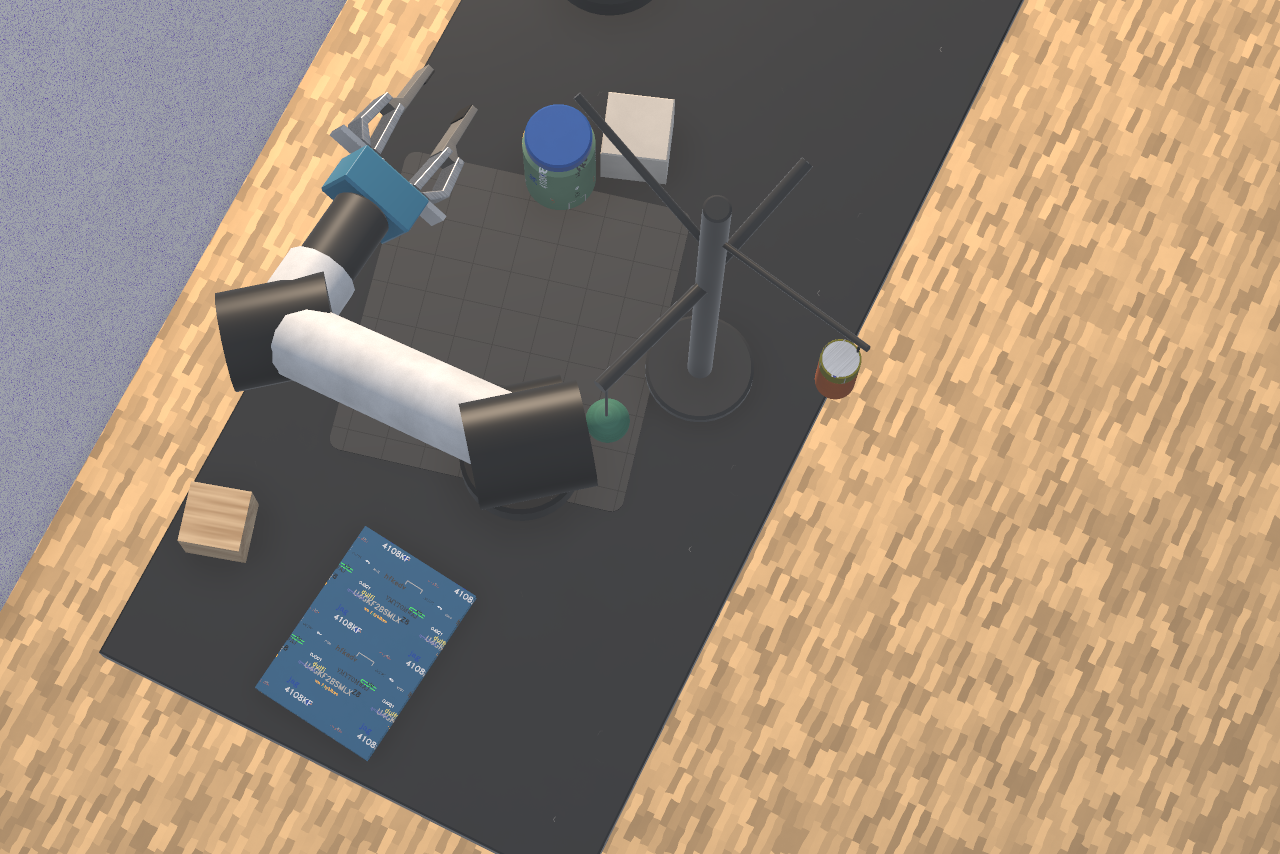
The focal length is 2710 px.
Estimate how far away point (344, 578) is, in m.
2.53
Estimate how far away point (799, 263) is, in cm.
262.2
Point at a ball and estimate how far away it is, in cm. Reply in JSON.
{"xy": [608, 423], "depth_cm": 240.0}
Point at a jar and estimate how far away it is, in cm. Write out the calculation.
Position in the image: (559, 157)
Edge pixels: (523, 157), (595, 157)
Size in the image = 595 − 523 = 72 px
Physical size ≈ 6.8 cm
Depth = focal length × physical size / size in the image = 2710 × 6.8 / 72 = 255.9 cm
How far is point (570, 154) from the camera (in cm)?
252.2
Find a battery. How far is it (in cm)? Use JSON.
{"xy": [837, 369], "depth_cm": 214.7}
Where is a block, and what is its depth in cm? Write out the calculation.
Position in the image: (218, 522)
Edge pixels: (183, 514), (252, 529)
Size in the image = √((252 − 183)² + (529 − 514)²) = 71 px
Physical size ≈ 6.5 cm
Depth = focal length × physical size / size in the image = 2710 × 6.5 / 71 = 248.1 cm
